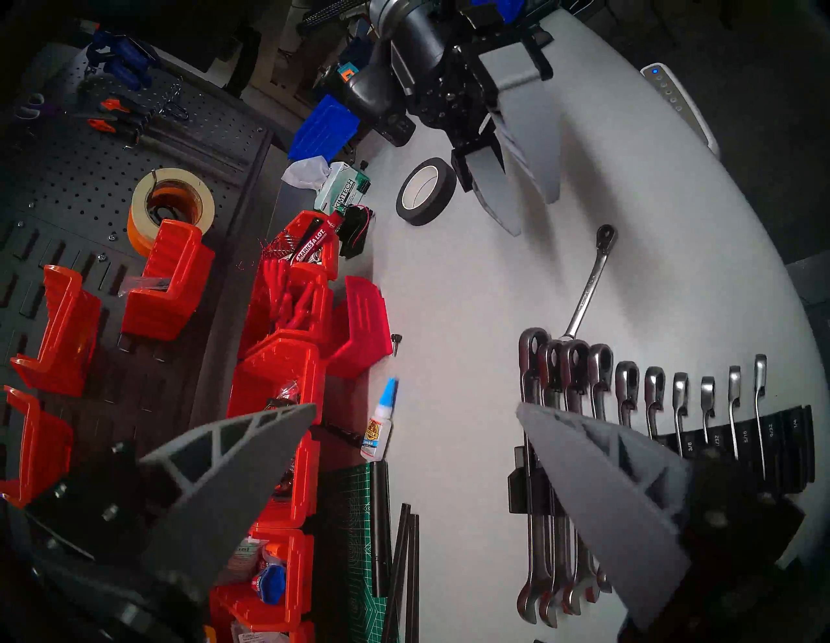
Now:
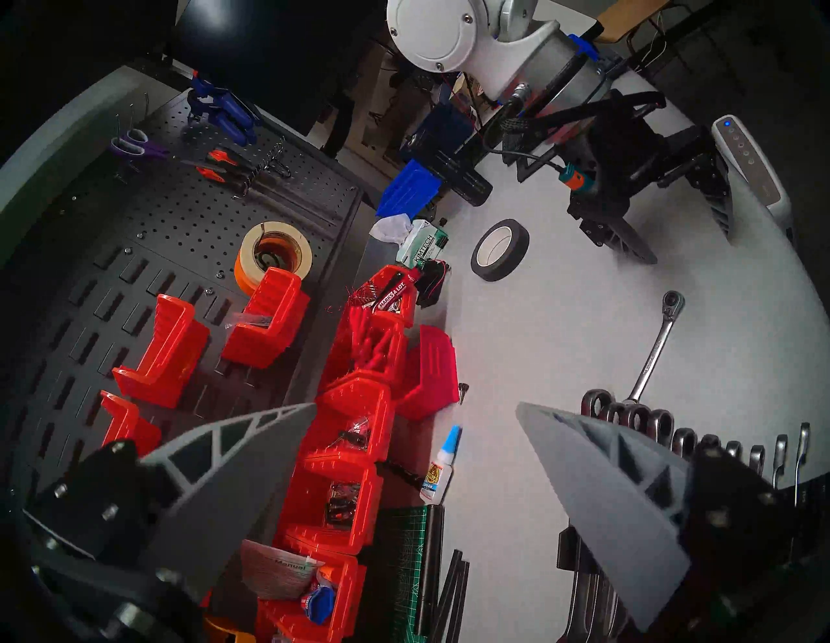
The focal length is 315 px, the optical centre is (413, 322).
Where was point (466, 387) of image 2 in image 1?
[399, 337]
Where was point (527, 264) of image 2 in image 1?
[455, 205]
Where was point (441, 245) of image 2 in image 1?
[363, 190]
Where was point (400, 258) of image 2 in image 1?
[318, 206]
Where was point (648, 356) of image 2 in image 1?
[583, 291]
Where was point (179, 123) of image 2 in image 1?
[76, 79]
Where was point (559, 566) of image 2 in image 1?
[512, 510]
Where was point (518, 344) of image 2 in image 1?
[450, 288]
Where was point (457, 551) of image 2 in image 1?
[405, 505]
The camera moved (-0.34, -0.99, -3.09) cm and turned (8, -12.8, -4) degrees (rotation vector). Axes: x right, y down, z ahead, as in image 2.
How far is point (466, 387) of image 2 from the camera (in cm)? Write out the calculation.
In image 1: (399, 337)
Lens distortion: small
Without the rotation = (399, 337) rotated by (-8, 12.8, 4) degrees = (468, 384)
Parallax in y = 384 - 387 = -3 px, too small to triangulate
Depth by eye ≈ 46.8 cm
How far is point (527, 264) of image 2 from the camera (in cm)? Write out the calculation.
In image 1: (455, 205)
Lens distortion: small
Without the rotation = (455, 205) rotated by (-8, 12.8, 4) degrees = (534, 253)
Parallax in y = 253 - 264 = -11 px
Pixels from centre = 253 - 322 = -69 px
Depth = (focal length × move down - pixels from centre × move ahead) / parallax = (315 × (-0.99) - (-69) × (-3.09)) / (-11) = (-311.85 - 213.21) / (-11) = -525.06 / (-11) = 47.7 cm
